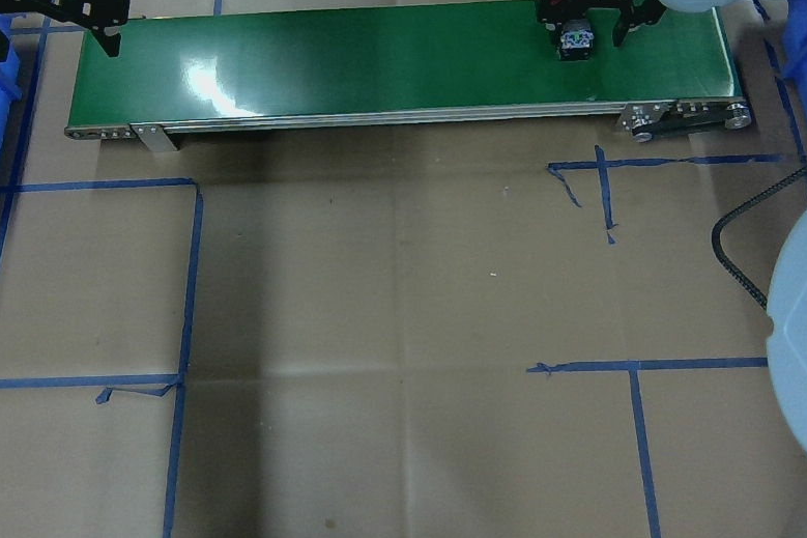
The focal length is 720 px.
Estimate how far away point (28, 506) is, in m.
0.749
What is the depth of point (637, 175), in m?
0.866
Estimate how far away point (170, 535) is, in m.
0.732
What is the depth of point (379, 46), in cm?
87.9
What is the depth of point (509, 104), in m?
0.840
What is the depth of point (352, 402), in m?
0.775
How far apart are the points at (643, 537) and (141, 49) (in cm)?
78.2
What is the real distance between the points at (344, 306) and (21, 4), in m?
0.462
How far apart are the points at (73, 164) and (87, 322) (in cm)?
20.8
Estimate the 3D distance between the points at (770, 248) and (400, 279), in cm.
42.4
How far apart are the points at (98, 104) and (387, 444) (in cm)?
51.6
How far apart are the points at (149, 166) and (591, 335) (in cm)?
56.4
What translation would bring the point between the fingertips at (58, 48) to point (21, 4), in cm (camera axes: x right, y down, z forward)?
1.1, -1.5, -8.3
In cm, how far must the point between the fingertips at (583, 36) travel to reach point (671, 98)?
12.4
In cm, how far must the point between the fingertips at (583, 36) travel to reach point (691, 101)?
14.3
